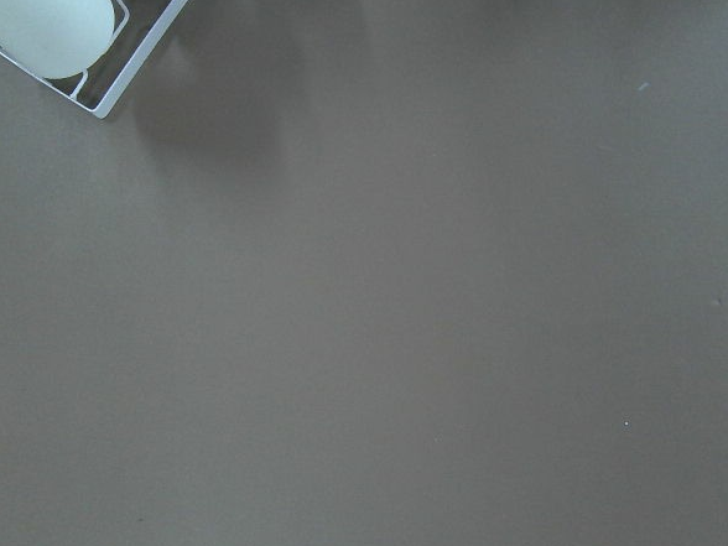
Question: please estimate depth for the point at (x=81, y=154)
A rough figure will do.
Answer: 0.46 metres

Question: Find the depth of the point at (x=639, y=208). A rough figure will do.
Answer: 0.41 metres

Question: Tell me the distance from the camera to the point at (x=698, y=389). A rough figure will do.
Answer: 0.39 metres

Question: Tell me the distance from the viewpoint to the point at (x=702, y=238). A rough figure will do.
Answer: 0.41 metres

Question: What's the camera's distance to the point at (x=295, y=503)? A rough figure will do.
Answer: 0.41 metres

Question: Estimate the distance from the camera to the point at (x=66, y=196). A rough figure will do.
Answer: 0.46 metres

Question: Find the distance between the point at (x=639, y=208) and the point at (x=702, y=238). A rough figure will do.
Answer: 0.05 metres

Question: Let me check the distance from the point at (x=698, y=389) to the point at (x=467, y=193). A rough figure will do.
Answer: 0.21 metres

